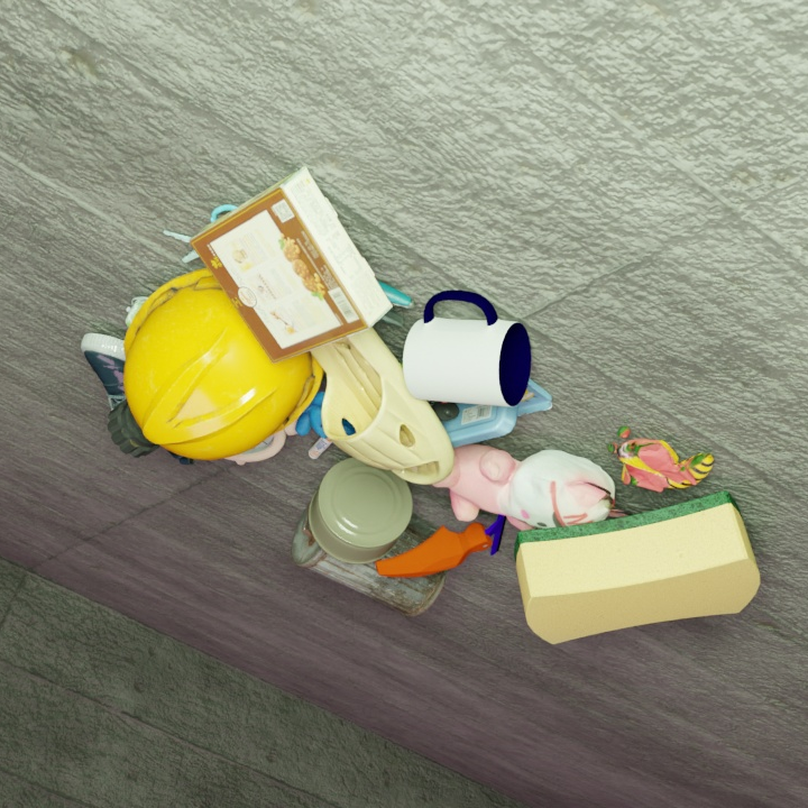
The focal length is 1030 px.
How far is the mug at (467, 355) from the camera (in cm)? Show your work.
Edges: (403, 350), (531, 350)
True span parallel to the image plane ≈ 12.0 cm
Span in pixels = 531 − 403 = 128 px
Depth = focal length × true span / span in pixels = 1030 × 12.0 / 128 = 96.6 cm
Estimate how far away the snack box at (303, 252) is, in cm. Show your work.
Edges: (248, 201), (335, 340)
True span parallel to the image plane ≈ 14.8 cm
Span in pixels = √((335 − 248)² + (340 − 201)²) = 164 px
Depth = focal length × true span / span in pixels = 1030 × 14.8 / 164 = 93.0 cm
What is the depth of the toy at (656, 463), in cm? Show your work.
Edges: (610, 446), (706, 476)
True span parallel to the image plane ≈ 10.3 cm
Span in pixels = √((706 − 610)² + (476 − 446)²) = 101 px
Depth = focal length × true span / span in pixels = 1030 × 10.3 / 101 = 105.0 cm
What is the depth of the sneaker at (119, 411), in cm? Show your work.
Edges: (96, 332), (139, 456)
True span parallel to the image plane ≈ 17.1 cm
Span in pixels = √((139 − 96)² + (456 − 332)²) = 131 px
Depth = focal length × true span / span in pixels = 1030 × 17.1 / 131 = 134.5 cm
